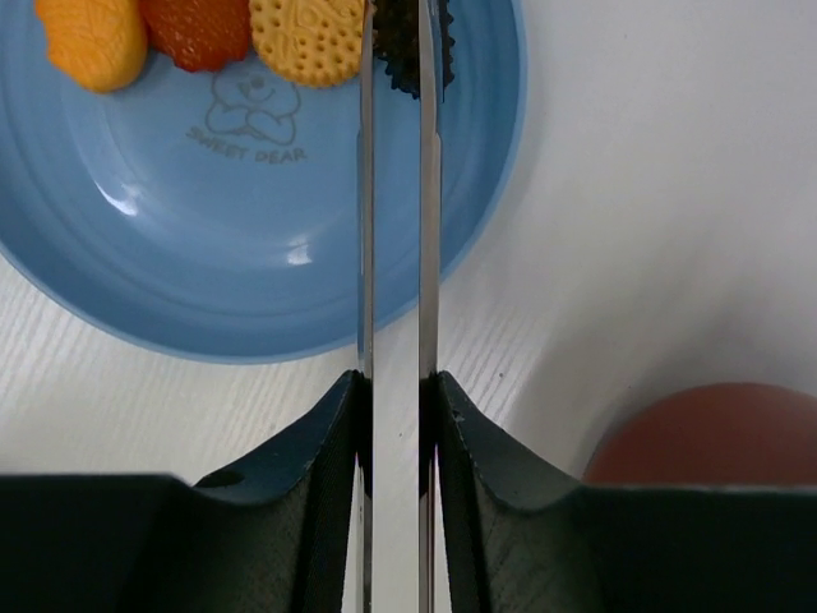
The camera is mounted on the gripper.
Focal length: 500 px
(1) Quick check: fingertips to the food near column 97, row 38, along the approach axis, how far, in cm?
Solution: Approximately 9.6 centimetres.
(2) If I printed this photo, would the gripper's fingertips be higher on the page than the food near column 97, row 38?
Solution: No.
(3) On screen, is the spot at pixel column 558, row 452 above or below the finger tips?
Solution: The spot at pixel column 558, row 452 appears below the finger tips in the image.
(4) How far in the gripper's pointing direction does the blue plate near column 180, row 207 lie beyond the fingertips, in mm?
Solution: Estimated 72 millimetres.
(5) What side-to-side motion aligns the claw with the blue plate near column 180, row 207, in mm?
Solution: For the blue plate near column 180, row 207: 83 millimetres left.
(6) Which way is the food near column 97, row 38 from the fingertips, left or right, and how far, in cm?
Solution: About 10.0 centimetres left.
